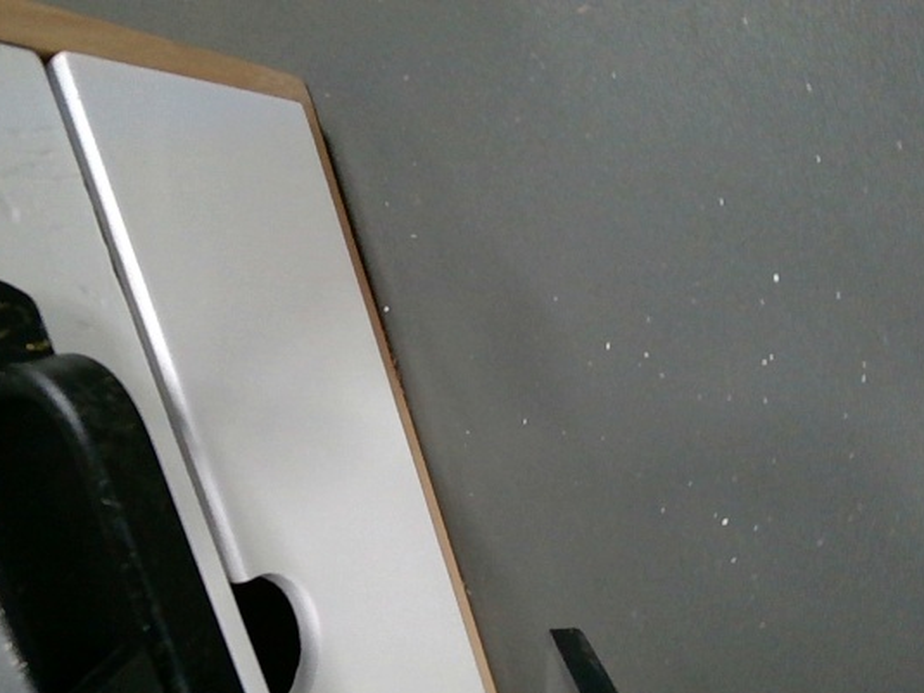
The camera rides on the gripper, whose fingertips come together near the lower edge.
how far left right up down to get on the handle located at column 31, row 448
a: 0.06 m to the right, 0.06 m down b: 0.06 m to the right, 0.06 m up c: 0.06 m to the left, 0.06 m down d: 0.06 m to the left, 0.06 m up
d
please estimate depth for the handle located at column 31, row 448
a: 0.13 m b: 0.07 m
a
